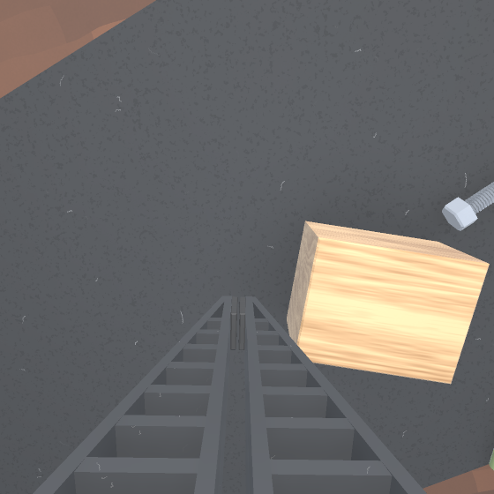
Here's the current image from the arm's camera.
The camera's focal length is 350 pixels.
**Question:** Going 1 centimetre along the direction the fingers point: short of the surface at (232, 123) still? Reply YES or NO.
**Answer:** YES

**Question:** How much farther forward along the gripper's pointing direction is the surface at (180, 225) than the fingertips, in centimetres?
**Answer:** 3.4 centimetres

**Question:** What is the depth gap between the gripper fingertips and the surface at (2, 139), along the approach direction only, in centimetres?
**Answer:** 3.8 centimetres

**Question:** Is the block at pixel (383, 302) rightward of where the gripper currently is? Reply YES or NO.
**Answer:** YES

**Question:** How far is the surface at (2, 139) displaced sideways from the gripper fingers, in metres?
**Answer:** Left: 0.112 metres

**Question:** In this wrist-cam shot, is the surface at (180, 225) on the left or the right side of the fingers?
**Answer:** Left

